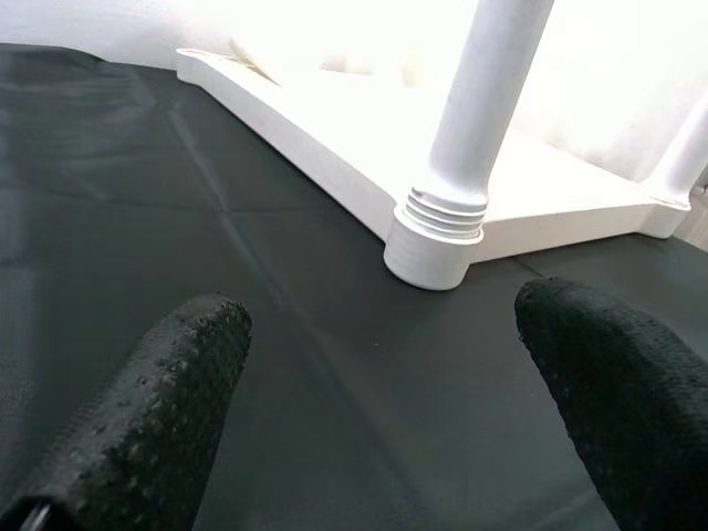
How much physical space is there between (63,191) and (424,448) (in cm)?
22.7

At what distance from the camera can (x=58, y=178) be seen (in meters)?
0.25

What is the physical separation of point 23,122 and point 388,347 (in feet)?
1.01

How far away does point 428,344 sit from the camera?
20.3cm

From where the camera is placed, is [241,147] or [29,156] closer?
[29,156]

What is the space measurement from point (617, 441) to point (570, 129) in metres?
0.73

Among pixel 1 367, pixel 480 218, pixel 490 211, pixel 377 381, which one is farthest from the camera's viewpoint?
pixel 490 211

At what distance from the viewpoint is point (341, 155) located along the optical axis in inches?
12.79

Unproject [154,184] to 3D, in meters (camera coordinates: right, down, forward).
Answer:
(-0.127, -0.053, 0.280)

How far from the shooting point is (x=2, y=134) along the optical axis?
28.8 centimetres

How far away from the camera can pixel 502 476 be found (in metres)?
0.15

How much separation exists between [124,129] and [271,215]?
0.17 metres

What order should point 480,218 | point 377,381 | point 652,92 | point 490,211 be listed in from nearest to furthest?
point 377,381, point 480,218, point 490,211, point 652,92

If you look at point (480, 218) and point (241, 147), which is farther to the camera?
point (241, 147)

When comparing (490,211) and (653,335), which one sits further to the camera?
(490,211)

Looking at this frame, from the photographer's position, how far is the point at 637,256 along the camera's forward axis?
40.5 centimetres

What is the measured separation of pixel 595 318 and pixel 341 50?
0.76 meters

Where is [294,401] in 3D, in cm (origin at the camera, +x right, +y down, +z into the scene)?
(-2.2, 4.6, 15.5)

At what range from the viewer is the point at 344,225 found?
0.969 ft

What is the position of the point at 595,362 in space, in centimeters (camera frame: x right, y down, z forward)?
(3.9, 1.5, 7.3)

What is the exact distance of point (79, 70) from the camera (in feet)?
1.61

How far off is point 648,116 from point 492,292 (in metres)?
0.52

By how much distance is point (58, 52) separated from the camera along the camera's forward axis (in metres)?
0.54
